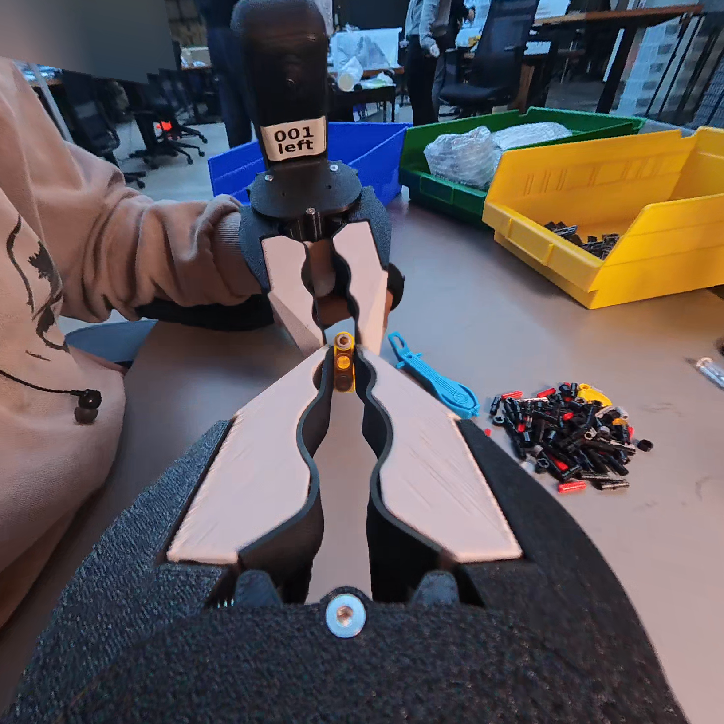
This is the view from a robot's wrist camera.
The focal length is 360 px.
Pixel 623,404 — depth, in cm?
27.1 centimeters
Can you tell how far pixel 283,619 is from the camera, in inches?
1.9 inches
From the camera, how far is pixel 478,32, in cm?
381.3 centimeters
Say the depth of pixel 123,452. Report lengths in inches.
9.8 inches
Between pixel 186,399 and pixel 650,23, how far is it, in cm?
375.7 centimeters
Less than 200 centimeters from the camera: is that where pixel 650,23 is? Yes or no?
No
